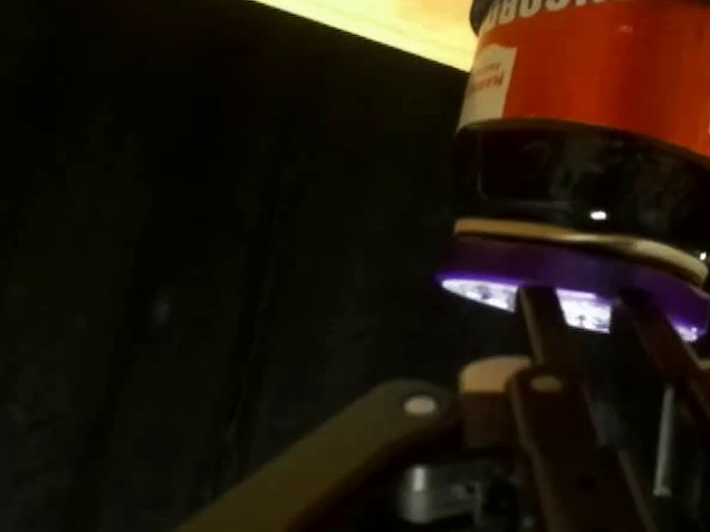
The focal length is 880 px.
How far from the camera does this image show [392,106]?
2.074 feet

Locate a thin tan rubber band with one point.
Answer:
(577,238)

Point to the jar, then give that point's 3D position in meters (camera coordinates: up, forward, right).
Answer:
(614,69), at (0.036, 0.154, 0.047)

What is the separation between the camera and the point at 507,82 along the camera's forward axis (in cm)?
16.5

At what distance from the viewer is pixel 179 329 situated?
1.973 feet

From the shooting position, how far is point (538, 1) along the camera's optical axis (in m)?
0.164

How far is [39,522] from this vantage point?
22.80 inches

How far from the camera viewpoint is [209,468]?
23.44 inches

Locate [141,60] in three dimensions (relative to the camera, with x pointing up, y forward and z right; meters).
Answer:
(0.136, 0.587, -0.140)

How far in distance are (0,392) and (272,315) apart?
174 millimetres

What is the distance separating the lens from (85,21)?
57.3 centimetres

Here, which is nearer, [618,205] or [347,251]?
[618,205]

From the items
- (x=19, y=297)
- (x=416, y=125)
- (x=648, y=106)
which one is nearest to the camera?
(x=648, y=106)

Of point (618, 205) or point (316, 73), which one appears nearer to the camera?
point (618, 205)

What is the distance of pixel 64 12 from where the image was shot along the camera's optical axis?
0.568m

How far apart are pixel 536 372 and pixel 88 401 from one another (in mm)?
504

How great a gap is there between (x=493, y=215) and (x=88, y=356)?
468mm

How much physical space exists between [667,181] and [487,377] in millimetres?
50

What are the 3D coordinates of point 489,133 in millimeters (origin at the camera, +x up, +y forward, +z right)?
(25, 166, 26)
